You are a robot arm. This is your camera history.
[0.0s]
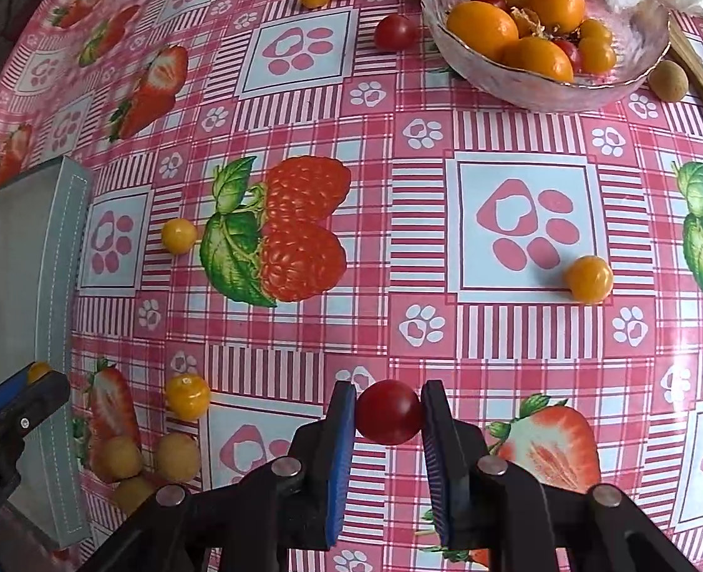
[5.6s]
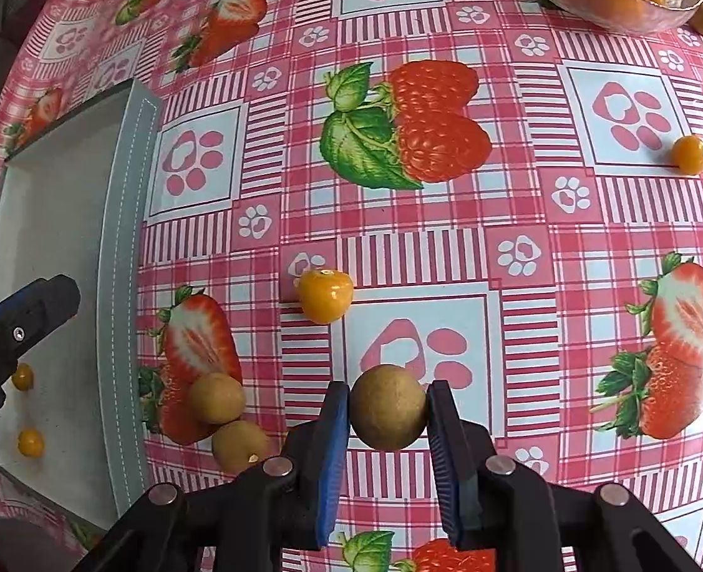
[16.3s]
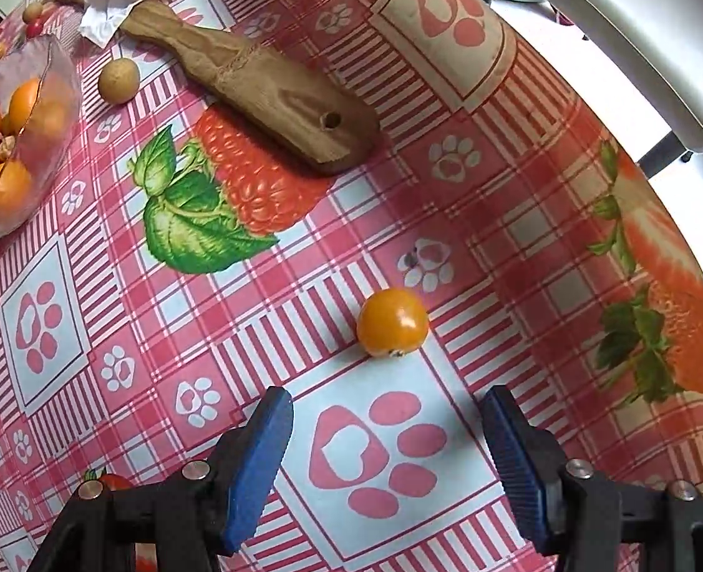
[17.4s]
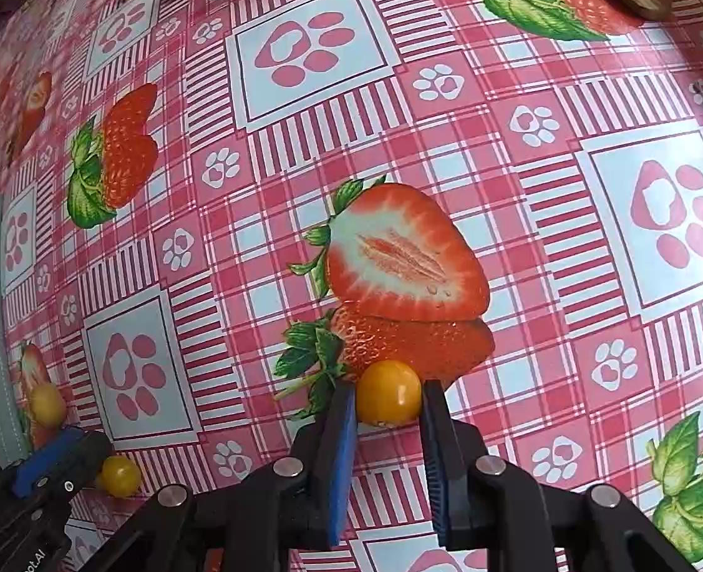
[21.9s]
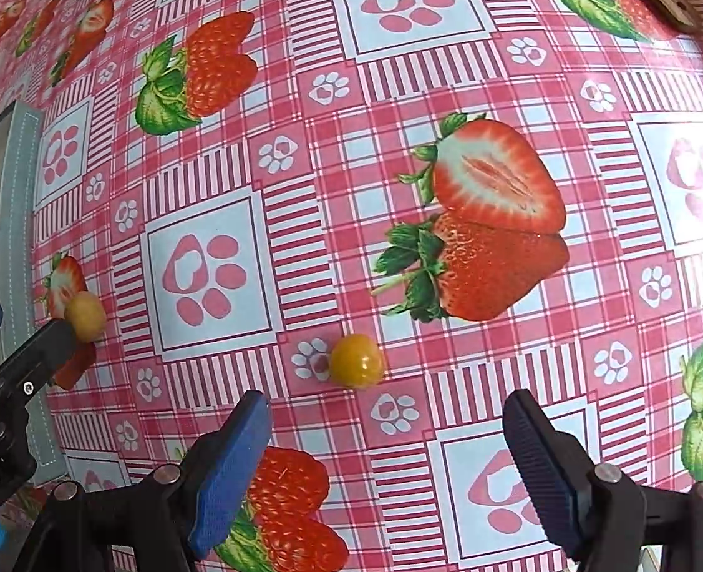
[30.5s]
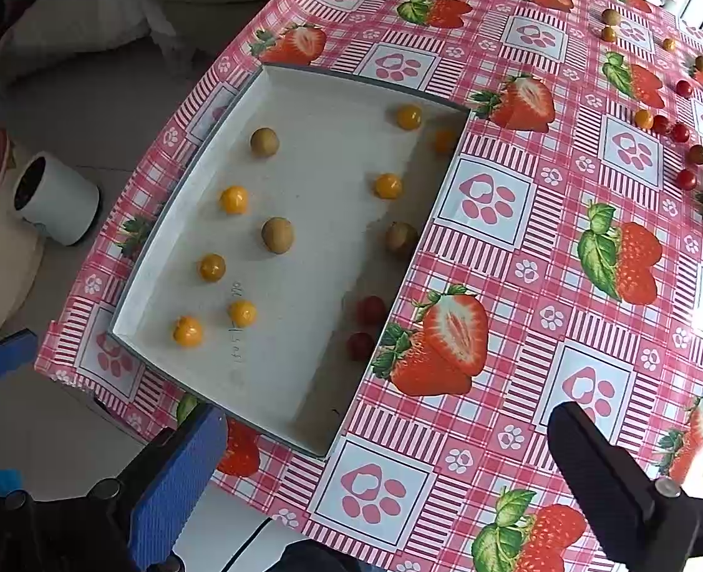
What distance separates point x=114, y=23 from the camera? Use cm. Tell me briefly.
Along the camera's viewing axis, point x=114, y=23 is 96.3 centimeters out.
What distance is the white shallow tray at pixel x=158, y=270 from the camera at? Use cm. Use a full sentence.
The white shallow tray at pixel x=158, y=270 sits 31.2 centimeters from the camera.
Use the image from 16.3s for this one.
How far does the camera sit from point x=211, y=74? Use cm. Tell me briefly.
The picture puts point x=211, y=74 at a depth of 15.4 centimeters.
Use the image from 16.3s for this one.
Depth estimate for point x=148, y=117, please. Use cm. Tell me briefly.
The camera is separated from point x=148, y=117 by 16.2 centimeters.
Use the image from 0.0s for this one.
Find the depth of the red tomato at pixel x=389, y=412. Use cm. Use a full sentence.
Looking through the camera, the red tomato at pixel x=389, y=412 is about 11.0 centimeters away.
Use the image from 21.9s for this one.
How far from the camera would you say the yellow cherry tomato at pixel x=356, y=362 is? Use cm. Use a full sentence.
In camera coordinates, the yellow cherry tomato at pixel x=356, y=362 has a depth of 14.0 centimeters.
